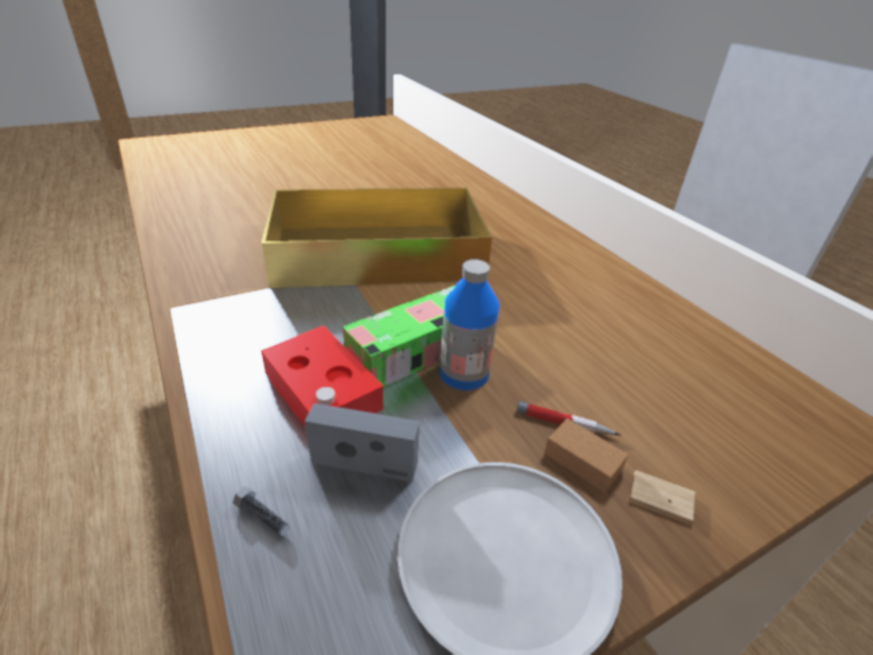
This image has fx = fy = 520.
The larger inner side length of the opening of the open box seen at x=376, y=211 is 34.6 cm.
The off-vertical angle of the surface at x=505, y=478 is 66°.
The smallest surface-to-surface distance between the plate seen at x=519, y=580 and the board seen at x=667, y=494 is 5.1 cm.
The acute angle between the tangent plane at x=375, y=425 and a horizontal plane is 0°.
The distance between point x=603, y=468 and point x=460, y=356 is 20.3 cm.
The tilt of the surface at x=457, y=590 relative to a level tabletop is 0°.
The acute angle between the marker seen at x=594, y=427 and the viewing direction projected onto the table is 73°.
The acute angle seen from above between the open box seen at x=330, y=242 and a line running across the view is 9°.
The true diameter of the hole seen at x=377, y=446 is 1.6 cm.
